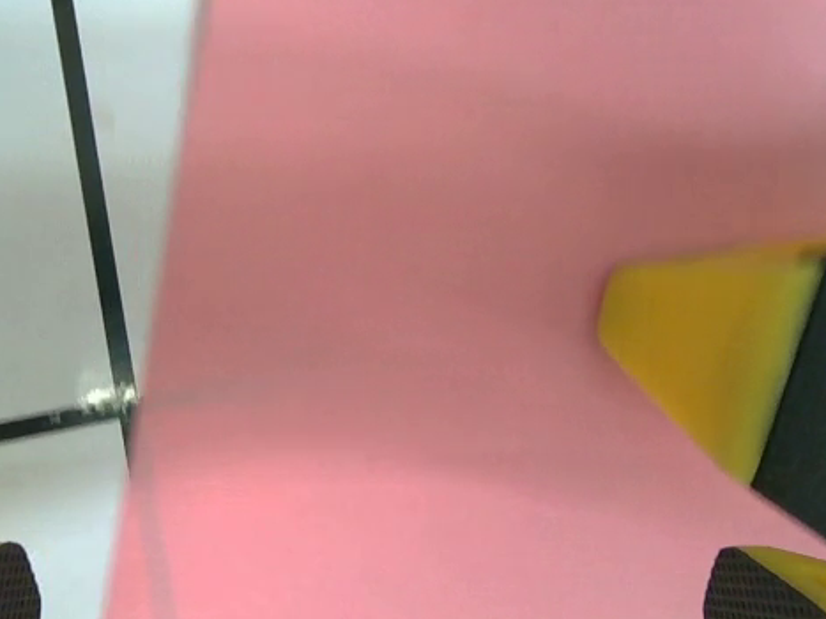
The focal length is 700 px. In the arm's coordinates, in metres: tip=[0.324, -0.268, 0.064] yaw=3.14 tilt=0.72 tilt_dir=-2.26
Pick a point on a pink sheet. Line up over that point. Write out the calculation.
Pink sheet: at (418, 522)
Going straight down, the gripper lands at: (233, 506)
Offset right in the picture ≈ 0.044 m
Offset up in the picture ≈ -0.007 m
Picture right, in the arm's axes = (cos(yaw), sin(yaw)) = (cos(3.14), sin(3.14)) = (-1.000, 0.002)
Picture up, in the arm's axes = (-sin(yaw), cos(yaw)) = (-0.002, -1.000)
Move = offset right × picture right + offset up × picture up = 0.044 × (-1.000, 0.002) + (-0.007) × (-0.002, -1.000) = (-0.044, 0.007) m
New position = tip + move = (0.324, -0.268) + (-0.044, 0.007) = (0.280, -0.261) m
Distance to move = √((-0.044)² + 0.007²) = 0.045 m
Lined up before moving (within 0.02 m)? 0.045 ≥ 0.02, so no
